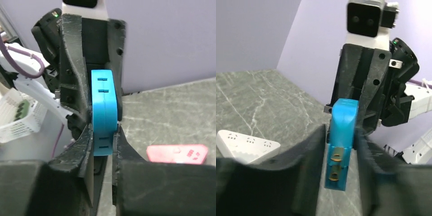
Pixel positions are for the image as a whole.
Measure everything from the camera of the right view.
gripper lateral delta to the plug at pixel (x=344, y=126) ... right: 0.4 cm
